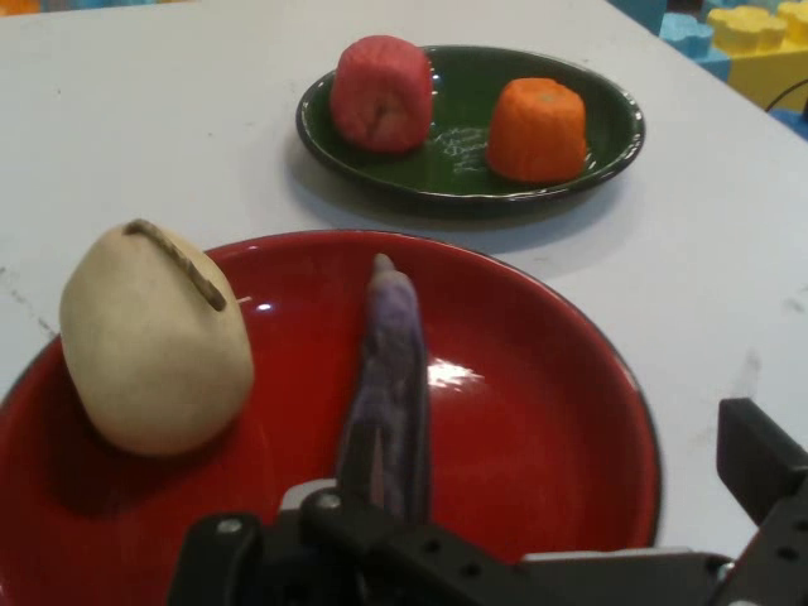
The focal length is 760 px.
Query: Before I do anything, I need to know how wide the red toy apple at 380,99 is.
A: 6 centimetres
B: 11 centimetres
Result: A
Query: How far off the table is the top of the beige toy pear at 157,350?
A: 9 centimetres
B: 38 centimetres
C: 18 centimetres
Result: A
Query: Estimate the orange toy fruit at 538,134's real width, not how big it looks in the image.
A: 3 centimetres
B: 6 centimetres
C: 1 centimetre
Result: B
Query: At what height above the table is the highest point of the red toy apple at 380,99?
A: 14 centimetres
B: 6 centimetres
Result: B
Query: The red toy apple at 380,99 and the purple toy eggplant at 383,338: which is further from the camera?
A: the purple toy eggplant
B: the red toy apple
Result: B
